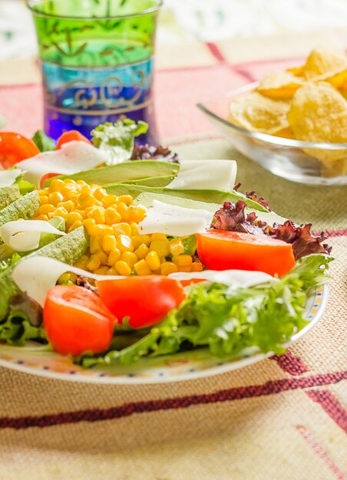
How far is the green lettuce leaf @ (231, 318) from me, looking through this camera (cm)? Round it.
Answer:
57cm.
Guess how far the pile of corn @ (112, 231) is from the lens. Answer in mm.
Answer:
640mm.
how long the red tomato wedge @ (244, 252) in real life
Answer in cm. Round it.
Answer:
5cm.
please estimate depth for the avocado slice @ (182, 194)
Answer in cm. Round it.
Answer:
70cm.
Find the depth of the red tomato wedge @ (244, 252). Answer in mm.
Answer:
620mm.
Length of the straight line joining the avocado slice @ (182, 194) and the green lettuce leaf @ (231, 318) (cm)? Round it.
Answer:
15cm.
